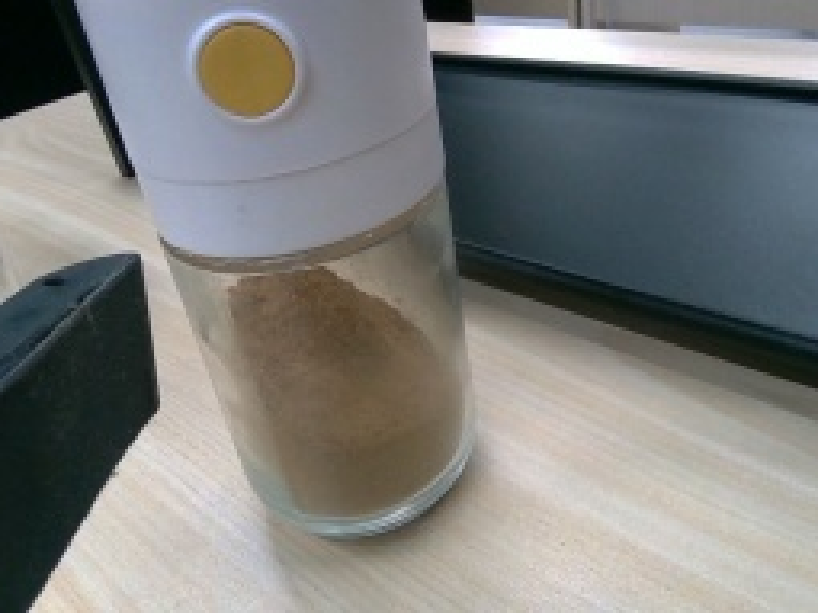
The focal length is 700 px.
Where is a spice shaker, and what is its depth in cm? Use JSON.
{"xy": [255, 27], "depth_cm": 9.9}
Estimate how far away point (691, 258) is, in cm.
23.9
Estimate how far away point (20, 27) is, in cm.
119.4
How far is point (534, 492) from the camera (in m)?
0.17
